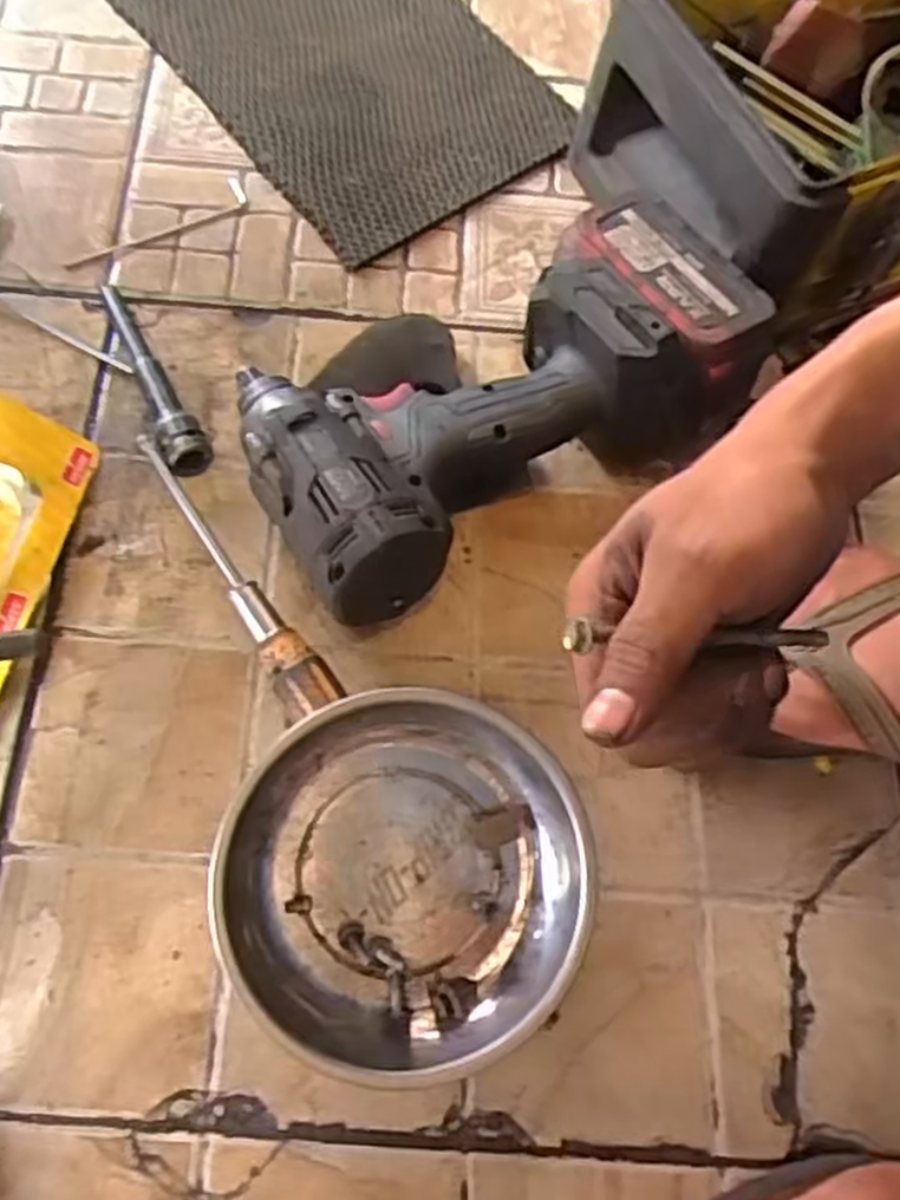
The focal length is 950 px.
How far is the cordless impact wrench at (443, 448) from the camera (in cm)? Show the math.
Edges: (274, 526), (736, 266)
True size across the view ≈ 26.2 cm
Size in pixels = √((736 − 274)² + (526 − 266)²) = 530 px
Distance = focal length × true size ÷ size in pixels = 950 × 26.2 ÷ 530 = 47.0 cm
